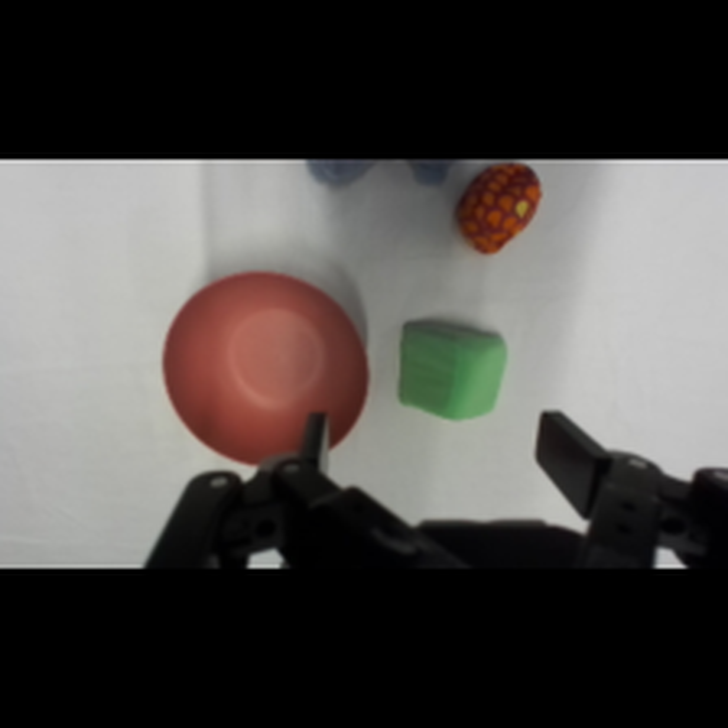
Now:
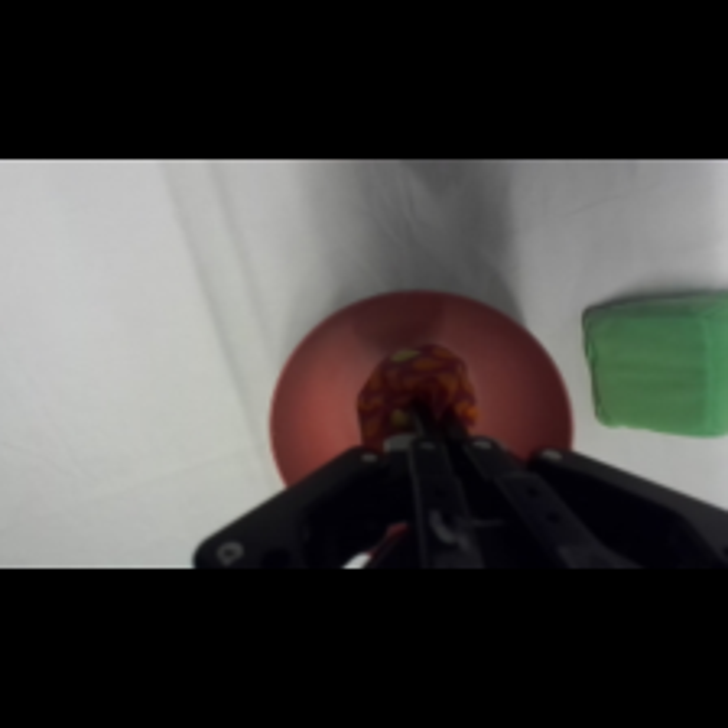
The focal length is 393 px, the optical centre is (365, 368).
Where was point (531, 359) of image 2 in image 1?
[353, 342]
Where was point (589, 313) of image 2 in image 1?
[407, 326]
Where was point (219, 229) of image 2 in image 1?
[159, 189]
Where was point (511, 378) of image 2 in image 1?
[344, 355]
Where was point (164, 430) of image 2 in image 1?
[68, 334]
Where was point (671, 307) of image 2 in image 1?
[447, 333]
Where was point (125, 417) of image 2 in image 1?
[33, 315]
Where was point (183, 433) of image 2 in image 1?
[85, 341]
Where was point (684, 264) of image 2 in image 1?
[467, 311]
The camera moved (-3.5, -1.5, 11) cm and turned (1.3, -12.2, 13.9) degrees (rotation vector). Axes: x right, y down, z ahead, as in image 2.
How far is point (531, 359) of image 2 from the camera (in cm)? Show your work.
Match in image 1: (353, 342)
Lens distortion: small
With the camera's turn undone = (353, 342) rotated by (-1.3, 12.2, -13.9) degrees = (432, 344)
Shift in x = 432 - 531 = -99 px
Pixels from centre = 432 - 365 = 67 px
Depth = (focal length · move right - pixels from centre · move ahead) / shift = (393 · (-3.5) - 67 · 11) / (-99) = (-1375.5 - 737) / (-99) = -2112.5 / (-99) = 21.3 cm
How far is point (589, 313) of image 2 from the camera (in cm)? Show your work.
Match in image 1: (407, 326)
Lens distortion: small
With the camera's turn undone = (407, 326) rotated by (-1.3, 12.2, -13.9) degrees = (483, 314)
Shift in x = 483 - 589 = -106 px
Pixels from centre = 483 - 365 = 118 px
Depth = (focal length · move right - pixels from centre · move ahead) / shift = (393 · (-3.5) - 118 · 11) / (-106) = (-1375.5 - 1298) / (-106) = -2673.5 / (-106) = 25.2 cm
